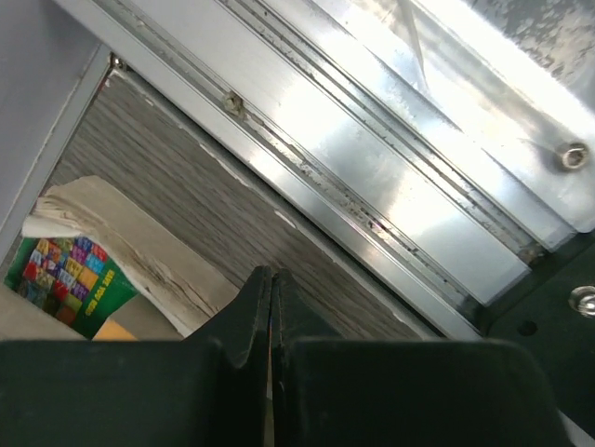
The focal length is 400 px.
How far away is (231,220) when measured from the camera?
6.43 inches

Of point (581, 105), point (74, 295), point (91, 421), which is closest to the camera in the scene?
point (91, 421)

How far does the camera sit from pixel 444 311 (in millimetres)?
157

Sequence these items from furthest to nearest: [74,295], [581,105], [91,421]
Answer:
[74,295] > [581,105] > [91,421]

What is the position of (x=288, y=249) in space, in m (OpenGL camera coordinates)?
(-0.004, -0.010, -0.162)

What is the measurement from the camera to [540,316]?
0.477ft

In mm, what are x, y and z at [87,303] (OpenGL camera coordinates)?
(-82, -31, -152)

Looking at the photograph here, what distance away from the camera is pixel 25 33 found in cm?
14.8

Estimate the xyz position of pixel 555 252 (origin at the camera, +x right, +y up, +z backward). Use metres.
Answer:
(0.091, -0.010, -0.144)

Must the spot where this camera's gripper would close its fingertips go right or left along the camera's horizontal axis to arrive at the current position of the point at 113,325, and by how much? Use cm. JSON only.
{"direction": "left", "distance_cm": 5.1}

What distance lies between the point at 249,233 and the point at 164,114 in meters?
0.058

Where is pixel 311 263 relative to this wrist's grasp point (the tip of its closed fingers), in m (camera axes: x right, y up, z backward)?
(0.016, 0.004, -0.012)

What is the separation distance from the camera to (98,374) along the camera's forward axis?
31 mm

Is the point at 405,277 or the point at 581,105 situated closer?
the point at 581,105

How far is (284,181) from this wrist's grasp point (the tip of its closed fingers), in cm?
3.7

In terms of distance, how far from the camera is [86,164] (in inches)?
6.64

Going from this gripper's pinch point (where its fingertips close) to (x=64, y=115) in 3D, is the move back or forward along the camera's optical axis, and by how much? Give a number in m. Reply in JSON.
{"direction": "forward", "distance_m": 0.044}

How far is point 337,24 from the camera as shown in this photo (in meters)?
0.135

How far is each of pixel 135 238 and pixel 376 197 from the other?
0.092 metres

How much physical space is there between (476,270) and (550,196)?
3.5 cm

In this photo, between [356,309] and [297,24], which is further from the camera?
[356,309]

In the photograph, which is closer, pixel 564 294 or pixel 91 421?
pixel 91 421

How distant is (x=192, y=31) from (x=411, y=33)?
7.6 centimetres

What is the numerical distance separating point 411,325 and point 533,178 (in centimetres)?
7.0

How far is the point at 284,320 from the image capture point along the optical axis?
3.62 inches

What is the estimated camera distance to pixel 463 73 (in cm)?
13.3

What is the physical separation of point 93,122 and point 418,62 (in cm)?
12.8
